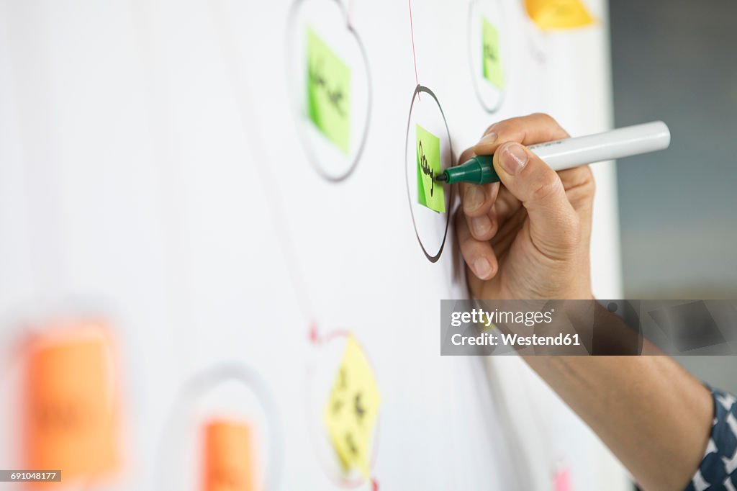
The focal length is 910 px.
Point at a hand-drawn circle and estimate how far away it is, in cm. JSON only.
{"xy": [432, 253], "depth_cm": 57.0}
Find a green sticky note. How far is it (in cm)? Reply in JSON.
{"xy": [329, 91], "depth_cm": 46.8}
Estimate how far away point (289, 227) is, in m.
0.438
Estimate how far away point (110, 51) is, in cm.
36.7
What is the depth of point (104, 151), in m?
0.363
